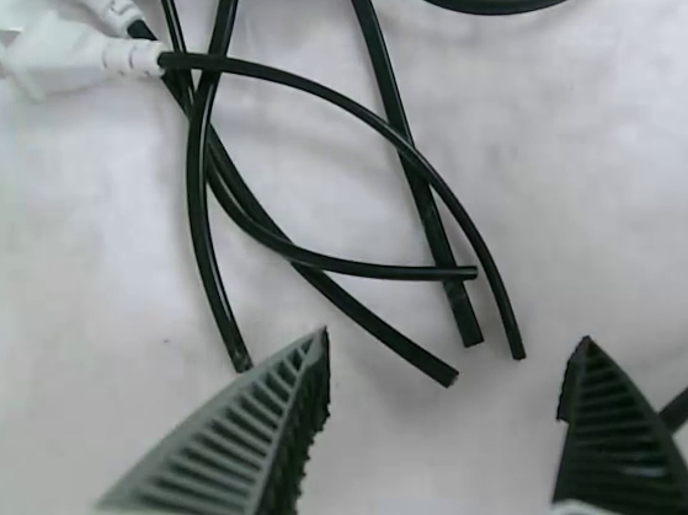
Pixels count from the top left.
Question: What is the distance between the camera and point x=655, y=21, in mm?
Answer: ~163 mm

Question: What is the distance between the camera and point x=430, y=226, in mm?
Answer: ~161 mm

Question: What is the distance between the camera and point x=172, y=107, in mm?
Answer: ~166 mm

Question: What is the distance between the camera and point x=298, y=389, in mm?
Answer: ~108 mm

